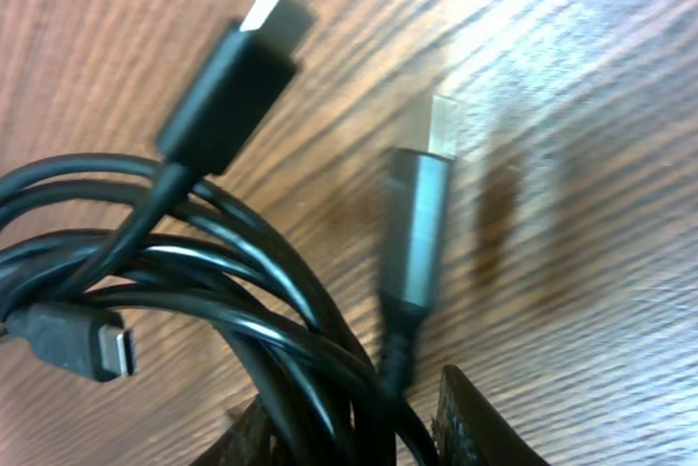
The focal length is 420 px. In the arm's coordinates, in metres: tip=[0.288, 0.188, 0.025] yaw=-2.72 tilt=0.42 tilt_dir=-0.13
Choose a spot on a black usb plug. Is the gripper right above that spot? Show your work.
Black usb plug: at (79, 338)
Going straight down, the gripper lands at: (383, 384)
Error right in the image: about -0.053 m
Error up in the image: about 0.015 m
Image right, in the arm's axes = (cos(yaw), sin(yaw)) = (cos(-2.72), sin(-2.72)) = (-0.912, -0.409)
Image up, in the arm's axes = (-sin(yaw), cos(yaw)) = (0.409, -0.912)
Move = error right * image right + error up * image up = -0.053 * (-0.912, -0.409) + 0.015 * (0.409, -0.912) = (0.054, 0.008) m
New position = tip + move = (0.288, 0.188) + (0.054, 0.008) = (0.342, 0.196) m
Length of the move = sqrt(0.054^2 + 0.008^2) = 0.055 m
Lined up (within 0.02 m)? 0.055 >= 0.02, so no
